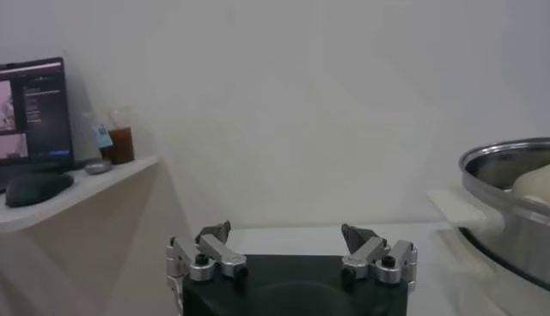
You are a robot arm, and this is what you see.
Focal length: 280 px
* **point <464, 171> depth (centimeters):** 31.6
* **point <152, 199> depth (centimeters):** 74.6
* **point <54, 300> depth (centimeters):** 90.4
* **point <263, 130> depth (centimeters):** 64.9
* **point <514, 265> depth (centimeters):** 25.8
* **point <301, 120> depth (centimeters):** 62.9
